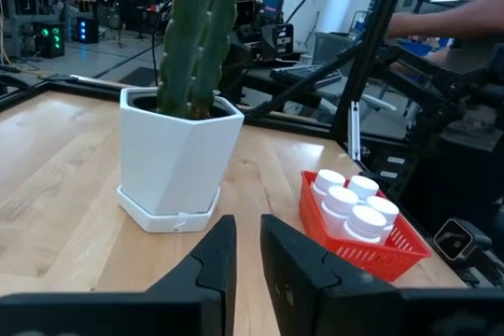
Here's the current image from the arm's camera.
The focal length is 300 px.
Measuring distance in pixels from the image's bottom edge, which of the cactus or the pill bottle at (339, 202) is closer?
the pill bottle
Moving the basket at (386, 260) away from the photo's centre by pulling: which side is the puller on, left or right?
right
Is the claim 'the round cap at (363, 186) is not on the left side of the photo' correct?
yes
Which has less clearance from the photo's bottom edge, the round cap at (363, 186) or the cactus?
the round cap
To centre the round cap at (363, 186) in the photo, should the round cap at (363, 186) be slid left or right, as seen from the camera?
left
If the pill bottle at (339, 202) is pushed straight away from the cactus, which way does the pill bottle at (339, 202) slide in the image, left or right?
right
